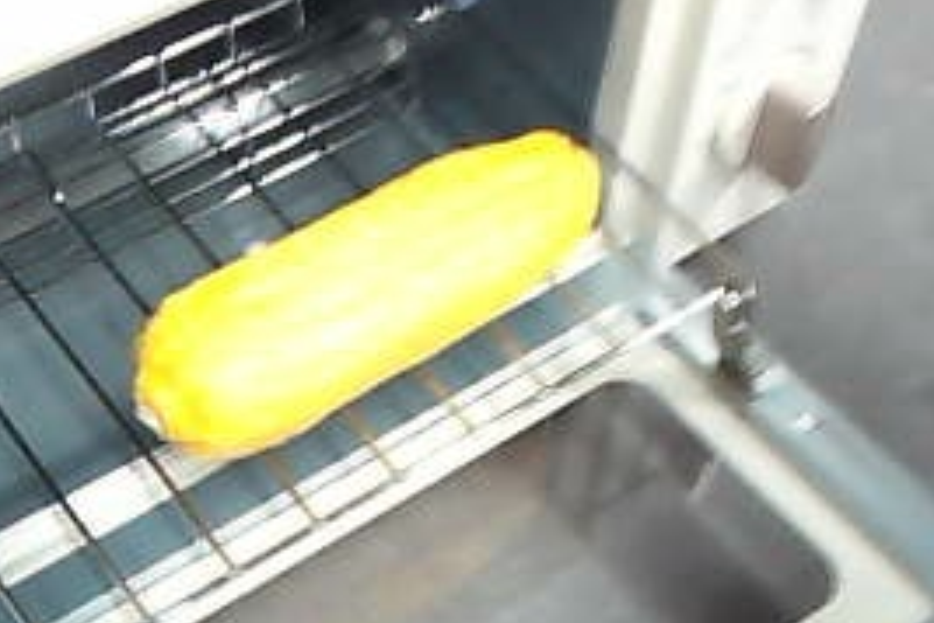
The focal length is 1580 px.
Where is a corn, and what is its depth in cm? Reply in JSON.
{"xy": [264, 344], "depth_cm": 36.4}
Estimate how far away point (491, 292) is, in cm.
39.0
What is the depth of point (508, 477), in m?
0.475
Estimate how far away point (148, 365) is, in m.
0.368
